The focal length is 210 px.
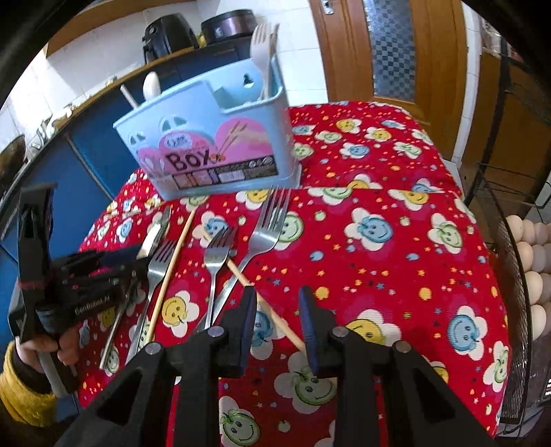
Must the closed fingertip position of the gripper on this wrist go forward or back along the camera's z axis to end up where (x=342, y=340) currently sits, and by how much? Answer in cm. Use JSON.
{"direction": "back", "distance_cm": 5.6}

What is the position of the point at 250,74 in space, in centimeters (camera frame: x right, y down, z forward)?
(-2.6, -16.6, 16.5)

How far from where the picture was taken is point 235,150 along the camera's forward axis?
181 millimetres

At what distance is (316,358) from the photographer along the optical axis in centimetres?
7.0

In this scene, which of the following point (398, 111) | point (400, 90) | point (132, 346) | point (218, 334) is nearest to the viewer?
point (218, 334)

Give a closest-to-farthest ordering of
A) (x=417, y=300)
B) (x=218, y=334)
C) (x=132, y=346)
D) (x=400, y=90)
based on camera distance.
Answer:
(x=218, y=334) → (x=417, y=300) → (x=132, y=346) → (x=400, y=90)

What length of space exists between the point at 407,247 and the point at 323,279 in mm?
71

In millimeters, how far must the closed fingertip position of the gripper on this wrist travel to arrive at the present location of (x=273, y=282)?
26

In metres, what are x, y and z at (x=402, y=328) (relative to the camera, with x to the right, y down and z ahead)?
(0.080, 0.056, 0.108)

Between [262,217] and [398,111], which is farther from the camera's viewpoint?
[398,111]

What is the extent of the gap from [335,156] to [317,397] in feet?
0.830

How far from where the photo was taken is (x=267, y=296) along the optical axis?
0.149 metres

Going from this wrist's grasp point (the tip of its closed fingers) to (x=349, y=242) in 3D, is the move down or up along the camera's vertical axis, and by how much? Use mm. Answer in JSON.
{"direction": "up", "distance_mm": 34}

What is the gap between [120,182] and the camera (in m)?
0.537

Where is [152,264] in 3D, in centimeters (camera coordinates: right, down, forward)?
(-12.5, 2.6, 18.6)

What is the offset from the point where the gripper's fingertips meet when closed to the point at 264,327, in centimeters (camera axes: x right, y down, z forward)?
(-0.9, 2.4, 0.6)

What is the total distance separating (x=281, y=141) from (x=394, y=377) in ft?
0.619

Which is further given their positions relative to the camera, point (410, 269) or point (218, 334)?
point (410, 269)

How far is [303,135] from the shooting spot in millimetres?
291

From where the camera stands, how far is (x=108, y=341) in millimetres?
146

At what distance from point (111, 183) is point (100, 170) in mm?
61

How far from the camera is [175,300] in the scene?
6.46 inches

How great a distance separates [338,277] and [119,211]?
0.382 metres

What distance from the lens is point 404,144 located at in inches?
8.93

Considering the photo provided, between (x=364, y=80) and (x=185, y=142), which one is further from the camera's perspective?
(x=364, y=80)

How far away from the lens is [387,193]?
171 mm

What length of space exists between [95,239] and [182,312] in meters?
0.249
